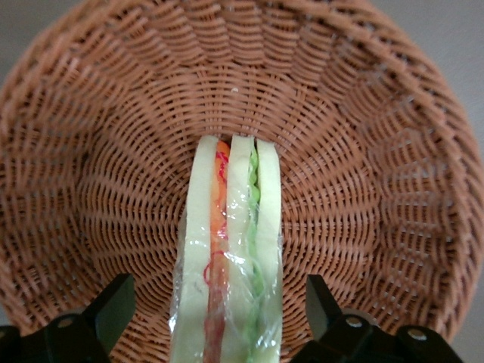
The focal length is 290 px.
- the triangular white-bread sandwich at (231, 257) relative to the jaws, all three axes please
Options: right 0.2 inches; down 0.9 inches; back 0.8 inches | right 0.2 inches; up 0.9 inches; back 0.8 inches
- right 0.2 inches; up 0.9 inches; back 0.8 inches
